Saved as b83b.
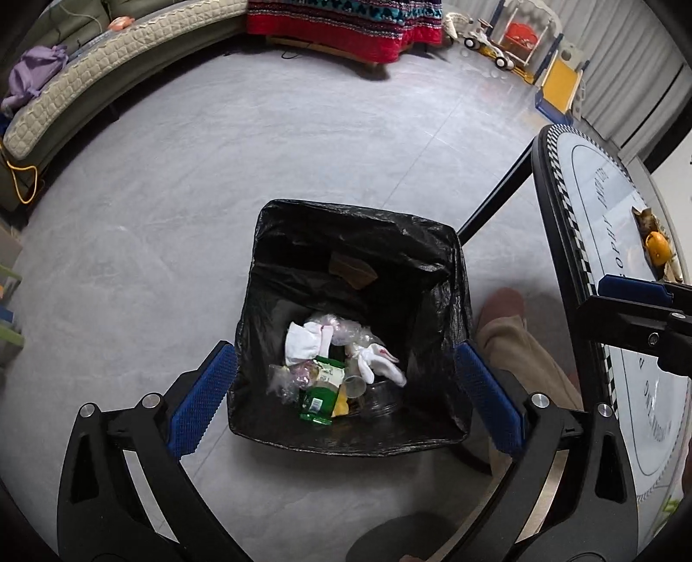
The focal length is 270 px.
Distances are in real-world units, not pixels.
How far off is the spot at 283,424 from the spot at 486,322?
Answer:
48.8 centimeters
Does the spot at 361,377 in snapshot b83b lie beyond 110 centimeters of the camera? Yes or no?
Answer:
no
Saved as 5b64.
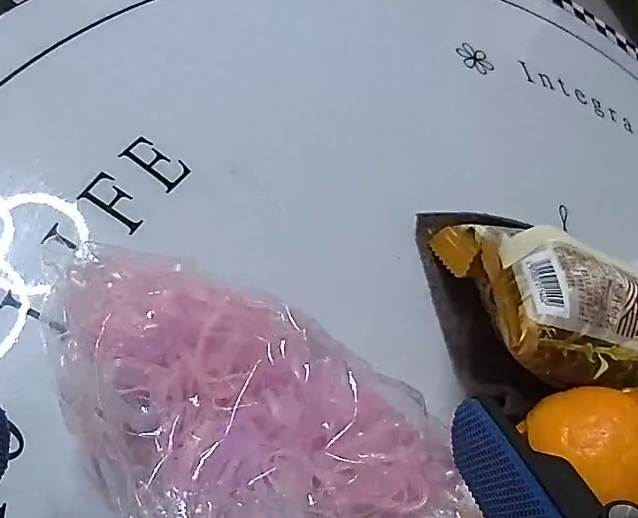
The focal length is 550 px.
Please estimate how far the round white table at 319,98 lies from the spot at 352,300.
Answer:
9.1 centimeters
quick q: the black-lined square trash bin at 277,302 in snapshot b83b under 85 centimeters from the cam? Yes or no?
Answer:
yes
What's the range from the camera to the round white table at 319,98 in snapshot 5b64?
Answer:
22.6 centimeters
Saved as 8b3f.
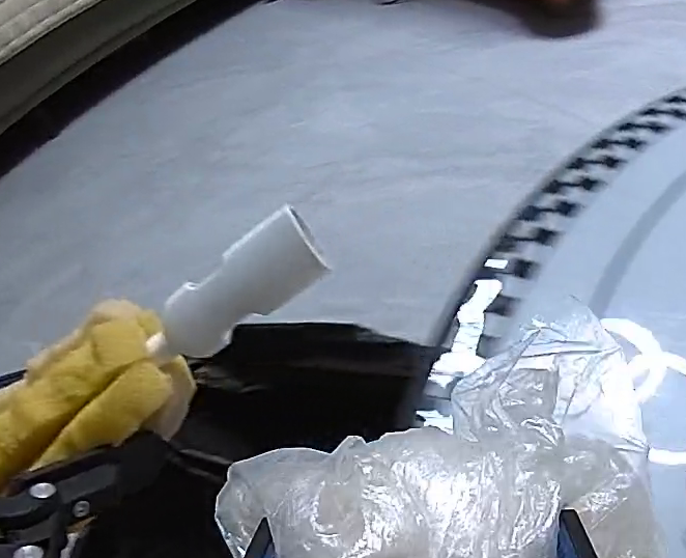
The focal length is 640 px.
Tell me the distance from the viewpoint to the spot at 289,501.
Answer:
11.7 centimeters
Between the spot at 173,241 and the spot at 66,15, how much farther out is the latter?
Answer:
23.6 centimeters
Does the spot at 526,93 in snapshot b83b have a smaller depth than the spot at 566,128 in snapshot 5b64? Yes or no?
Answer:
no
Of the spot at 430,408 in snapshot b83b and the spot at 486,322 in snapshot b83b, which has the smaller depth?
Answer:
the spot at 430,408 in snapshot b83b
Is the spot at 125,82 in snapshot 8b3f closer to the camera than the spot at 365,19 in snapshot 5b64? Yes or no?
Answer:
no
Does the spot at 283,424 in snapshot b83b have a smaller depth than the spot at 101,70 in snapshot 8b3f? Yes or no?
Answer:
yes
